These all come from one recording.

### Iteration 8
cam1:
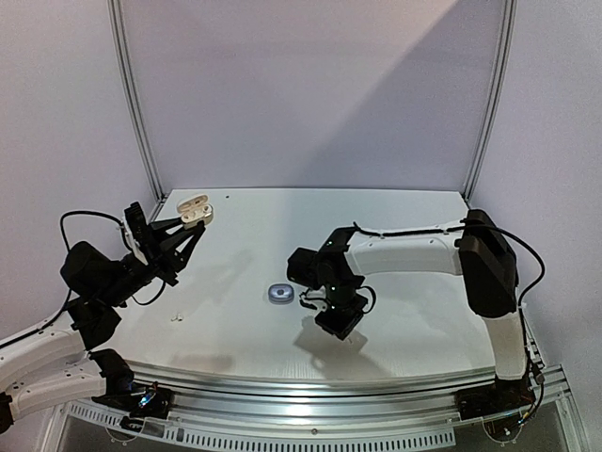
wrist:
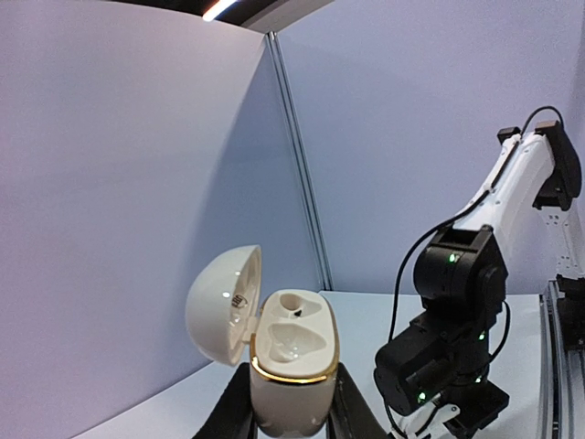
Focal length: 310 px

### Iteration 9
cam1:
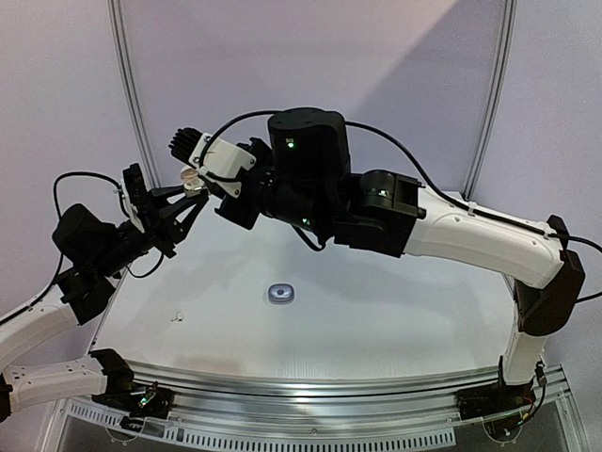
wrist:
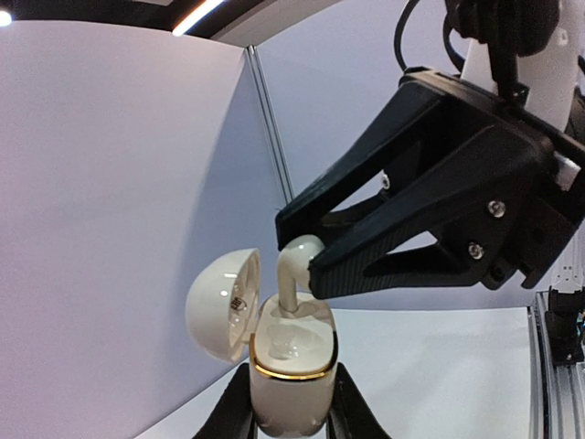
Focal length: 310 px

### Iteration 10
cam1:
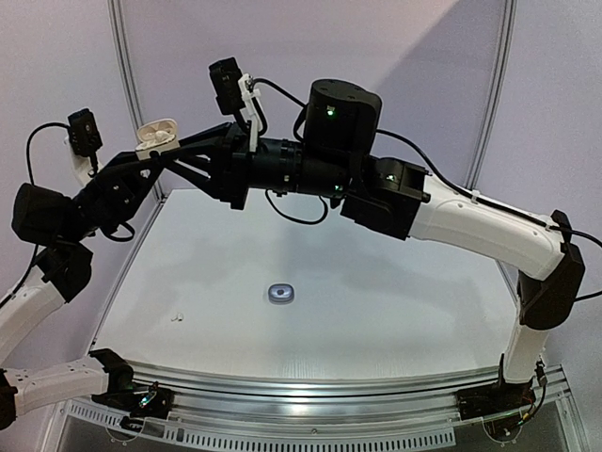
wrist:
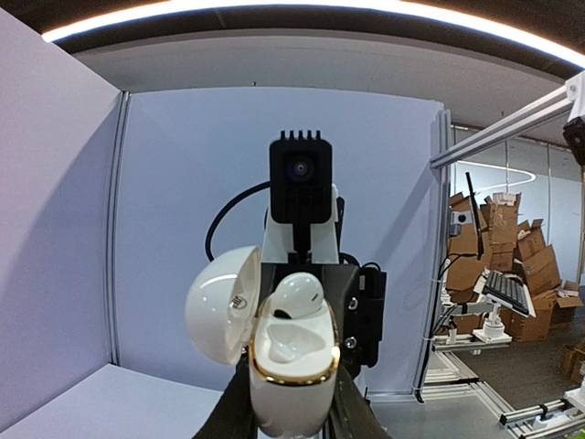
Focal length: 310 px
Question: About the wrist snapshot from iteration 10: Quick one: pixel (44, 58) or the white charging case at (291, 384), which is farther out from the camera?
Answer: pixel (44, 58)

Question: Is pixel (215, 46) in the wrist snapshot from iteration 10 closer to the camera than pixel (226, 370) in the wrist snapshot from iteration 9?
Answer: no

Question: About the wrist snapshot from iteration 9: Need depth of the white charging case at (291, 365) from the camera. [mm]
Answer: 67

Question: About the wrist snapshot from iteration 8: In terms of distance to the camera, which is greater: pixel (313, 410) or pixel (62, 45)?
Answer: pixel (62, 45)

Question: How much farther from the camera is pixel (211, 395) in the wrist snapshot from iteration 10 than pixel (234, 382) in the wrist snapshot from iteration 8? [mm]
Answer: 719

